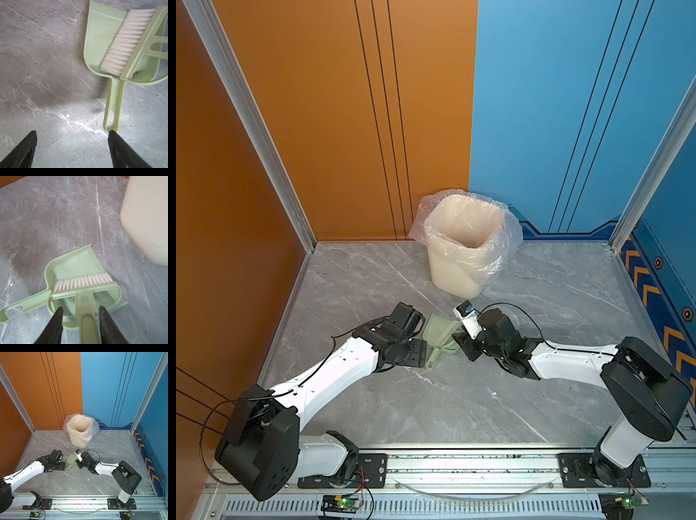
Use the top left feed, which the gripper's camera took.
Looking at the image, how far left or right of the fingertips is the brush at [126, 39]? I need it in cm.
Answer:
Best guess: 8.9 cm to the right.
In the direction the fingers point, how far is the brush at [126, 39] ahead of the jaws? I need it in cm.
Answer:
Still 10.4 cm.
